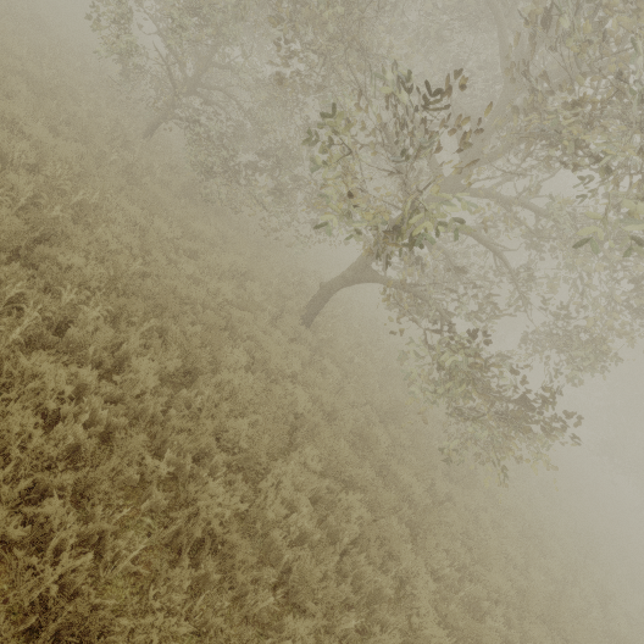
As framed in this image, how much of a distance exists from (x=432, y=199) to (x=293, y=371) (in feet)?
17.5

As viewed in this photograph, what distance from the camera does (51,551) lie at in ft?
10.4

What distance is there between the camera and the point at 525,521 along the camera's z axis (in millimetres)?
11336

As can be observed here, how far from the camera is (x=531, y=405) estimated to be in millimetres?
8014

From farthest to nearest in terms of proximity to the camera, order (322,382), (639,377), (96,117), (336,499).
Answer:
1. (639,377)
2. (96,117)
3. (322,382)
4. (336,499)

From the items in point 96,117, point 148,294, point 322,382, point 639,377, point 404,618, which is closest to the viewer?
point 404,618

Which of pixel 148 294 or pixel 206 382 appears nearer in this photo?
pixel 206 382

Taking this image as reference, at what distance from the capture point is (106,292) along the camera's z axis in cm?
604

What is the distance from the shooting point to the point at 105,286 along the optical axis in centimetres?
596

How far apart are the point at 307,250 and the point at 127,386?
13.6 metres

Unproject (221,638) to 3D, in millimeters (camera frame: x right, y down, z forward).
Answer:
(-916, 2882, 3631)

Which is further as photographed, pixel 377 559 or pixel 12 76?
pixel 12 76

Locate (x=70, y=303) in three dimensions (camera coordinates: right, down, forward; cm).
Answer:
(-327, -25, 512)

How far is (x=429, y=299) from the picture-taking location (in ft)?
28.6

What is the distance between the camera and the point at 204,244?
10294 mm

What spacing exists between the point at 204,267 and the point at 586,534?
16396 millimetres

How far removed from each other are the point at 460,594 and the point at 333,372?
491cm

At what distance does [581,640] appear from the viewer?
26.1 feet

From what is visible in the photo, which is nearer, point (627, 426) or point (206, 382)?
point (206, 382)

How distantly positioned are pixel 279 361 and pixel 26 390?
4.28 metres

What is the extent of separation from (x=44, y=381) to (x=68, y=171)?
16.3 ft

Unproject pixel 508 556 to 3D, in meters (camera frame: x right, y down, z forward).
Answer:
(4.36, 5.49, 9.19)

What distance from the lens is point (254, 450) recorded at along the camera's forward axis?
5.64 m
